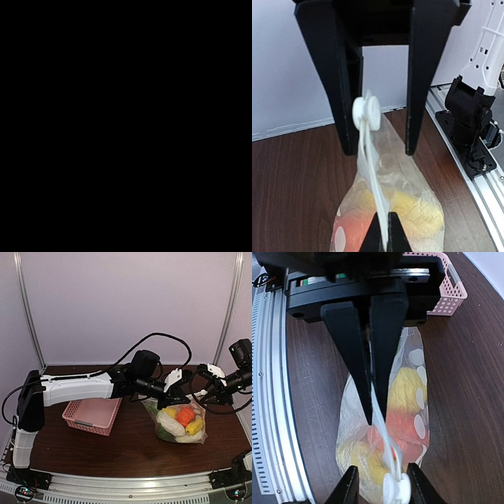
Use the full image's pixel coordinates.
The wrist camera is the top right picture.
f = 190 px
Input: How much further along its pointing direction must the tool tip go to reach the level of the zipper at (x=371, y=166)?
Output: Roughly 0.4 in.
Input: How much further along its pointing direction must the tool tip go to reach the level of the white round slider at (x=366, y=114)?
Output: Roughly 0.6 in.
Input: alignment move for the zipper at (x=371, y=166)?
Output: 0.3 in to the left and 1.1 in up, roughly.
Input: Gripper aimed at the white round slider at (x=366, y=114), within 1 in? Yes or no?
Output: no
